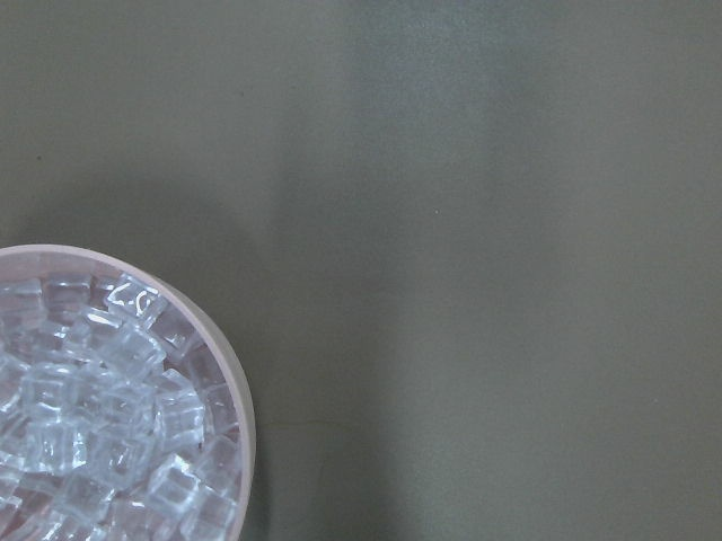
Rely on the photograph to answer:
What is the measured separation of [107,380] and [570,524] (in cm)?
28.4

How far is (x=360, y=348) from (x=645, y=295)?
17.7 cm

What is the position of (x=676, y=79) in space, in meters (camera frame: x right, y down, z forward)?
(0.191, -0.115, 0.316)

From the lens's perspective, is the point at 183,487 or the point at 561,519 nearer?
the point at 183,487

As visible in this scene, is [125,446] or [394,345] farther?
[394,345]

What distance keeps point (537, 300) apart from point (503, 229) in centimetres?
4.8

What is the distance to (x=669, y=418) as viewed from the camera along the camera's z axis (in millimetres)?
315

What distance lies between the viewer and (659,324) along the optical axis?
316 mm

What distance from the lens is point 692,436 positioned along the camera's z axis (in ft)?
1.029

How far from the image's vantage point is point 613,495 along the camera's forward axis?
1.040 feet

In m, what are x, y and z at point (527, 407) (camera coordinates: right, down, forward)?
(0.102, 0.086, 0.322)

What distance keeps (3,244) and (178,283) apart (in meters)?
0.124

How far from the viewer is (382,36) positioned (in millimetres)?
331

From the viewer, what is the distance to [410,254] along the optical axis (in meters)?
0.328

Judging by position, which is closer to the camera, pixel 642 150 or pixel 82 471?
pixel 82 471

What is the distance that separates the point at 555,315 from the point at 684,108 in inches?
5.80

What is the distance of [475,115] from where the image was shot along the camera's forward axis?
325 mm

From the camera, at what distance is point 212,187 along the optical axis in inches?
13.32

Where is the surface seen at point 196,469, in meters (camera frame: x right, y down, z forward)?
(-0.088, 0.107, 0.278)

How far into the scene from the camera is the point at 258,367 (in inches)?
13.19

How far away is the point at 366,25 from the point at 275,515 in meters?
0.318
